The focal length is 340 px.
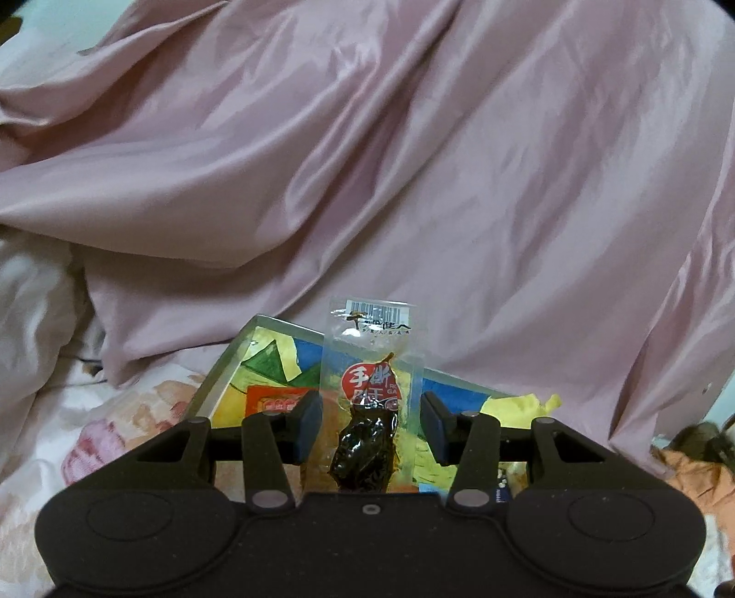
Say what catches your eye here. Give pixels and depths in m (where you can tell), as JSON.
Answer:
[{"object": "tray", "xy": [216, 391], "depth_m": 0.249}, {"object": "flowered bedcover", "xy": [115, 428], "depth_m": 0.189}, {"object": "pink drape", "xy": [414, 184]}, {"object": "clear pouch", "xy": [371, 368]}]

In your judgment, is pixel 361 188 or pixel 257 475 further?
pixel 361 188

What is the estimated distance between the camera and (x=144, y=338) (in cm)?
25.5

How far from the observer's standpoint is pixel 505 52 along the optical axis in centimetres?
27.3

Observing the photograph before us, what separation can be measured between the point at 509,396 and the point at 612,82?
0.44 m

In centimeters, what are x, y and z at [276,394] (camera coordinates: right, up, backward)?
(-8.3, -6.8, -28.7)

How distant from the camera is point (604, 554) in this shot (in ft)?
0.12

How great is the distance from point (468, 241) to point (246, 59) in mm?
327

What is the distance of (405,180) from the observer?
29.8cm

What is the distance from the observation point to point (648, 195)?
0.30 meters

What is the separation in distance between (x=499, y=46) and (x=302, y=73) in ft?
0.65

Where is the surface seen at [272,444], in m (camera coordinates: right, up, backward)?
(-0.025, -0.032, -0.081)

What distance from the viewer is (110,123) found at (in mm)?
241

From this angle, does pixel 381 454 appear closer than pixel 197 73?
Yes

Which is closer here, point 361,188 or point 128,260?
point 128,260

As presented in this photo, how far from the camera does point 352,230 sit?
31.0cm

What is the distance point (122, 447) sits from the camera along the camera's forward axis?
0.593 feet

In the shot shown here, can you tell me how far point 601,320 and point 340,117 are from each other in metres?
0.44
